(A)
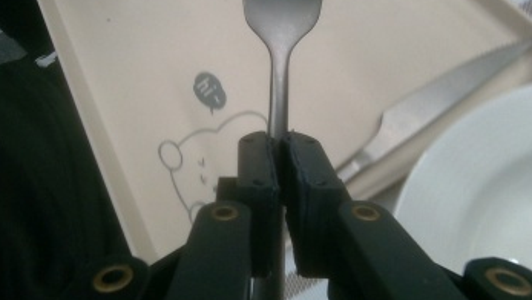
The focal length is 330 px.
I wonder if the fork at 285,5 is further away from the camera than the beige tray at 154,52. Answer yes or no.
no
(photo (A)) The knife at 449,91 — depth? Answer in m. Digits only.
0.205
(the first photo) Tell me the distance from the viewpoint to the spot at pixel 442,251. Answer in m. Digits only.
0.159
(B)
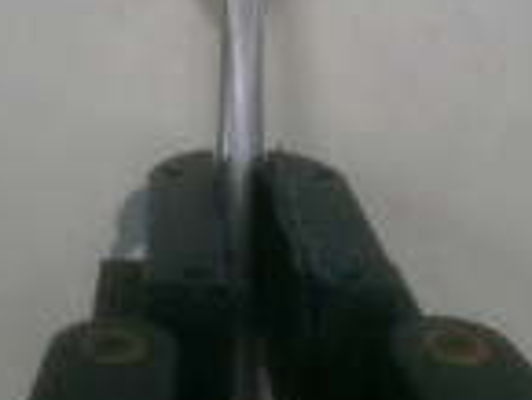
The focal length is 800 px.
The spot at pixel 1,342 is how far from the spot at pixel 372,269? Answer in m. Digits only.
0.073
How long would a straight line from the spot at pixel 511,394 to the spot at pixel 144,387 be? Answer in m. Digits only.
0.029
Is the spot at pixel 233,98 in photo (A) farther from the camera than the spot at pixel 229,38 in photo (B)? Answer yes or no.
yes
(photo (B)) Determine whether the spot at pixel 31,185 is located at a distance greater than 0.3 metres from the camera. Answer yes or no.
no
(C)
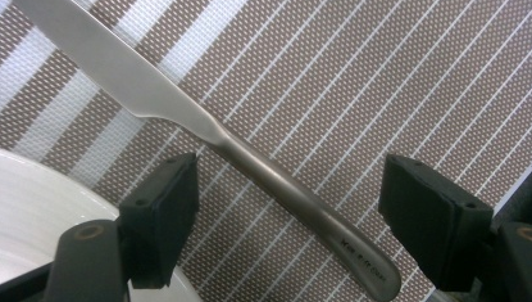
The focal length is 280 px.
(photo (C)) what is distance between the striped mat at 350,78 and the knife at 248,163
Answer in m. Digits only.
0.062
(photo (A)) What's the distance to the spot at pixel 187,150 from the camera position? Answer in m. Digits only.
0.219
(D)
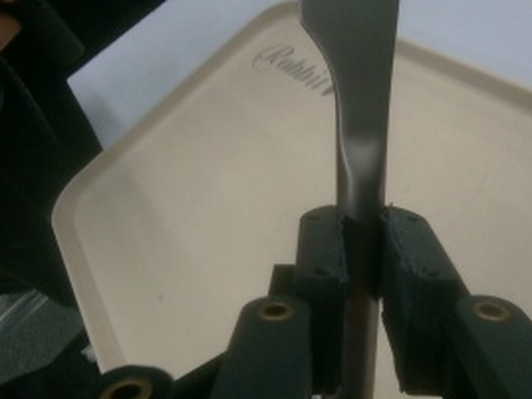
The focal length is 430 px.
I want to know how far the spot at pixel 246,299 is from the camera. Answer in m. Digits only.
0.241
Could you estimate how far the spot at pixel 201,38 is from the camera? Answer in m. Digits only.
0.424
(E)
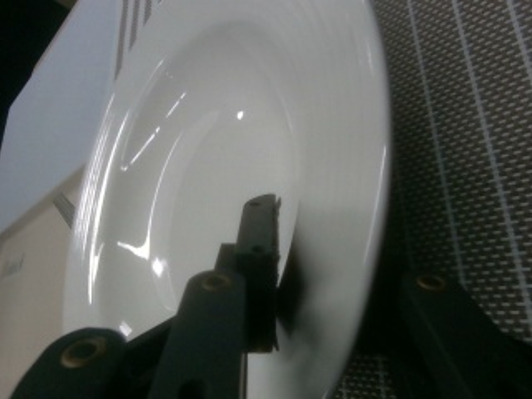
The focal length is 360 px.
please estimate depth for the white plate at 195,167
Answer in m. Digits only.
0.194
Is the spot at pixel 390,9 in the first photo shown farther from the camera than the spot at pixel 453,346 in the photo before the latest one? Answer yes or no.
yes
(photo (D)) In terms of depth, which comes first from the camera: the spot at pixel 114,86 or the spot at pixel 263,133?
spot at pixel 263,133
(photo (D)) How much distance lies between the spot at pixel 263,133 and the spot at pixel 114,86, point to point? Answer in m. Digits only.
0.222
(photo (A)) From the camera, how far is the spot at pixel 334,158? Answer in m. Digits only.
0.204
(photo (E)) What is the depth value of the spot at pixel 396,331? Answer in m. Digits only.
0.070
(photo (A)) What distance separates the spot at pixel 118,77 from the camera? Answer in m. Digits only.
0.242
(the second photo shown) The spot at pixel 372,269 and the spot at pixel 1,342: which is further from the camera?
spot at pixel 1,342
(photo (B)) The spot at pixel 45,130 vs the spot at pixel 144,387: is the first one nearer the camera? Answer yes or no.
no
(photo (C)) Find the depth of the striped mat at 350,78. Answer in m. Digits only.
0.132
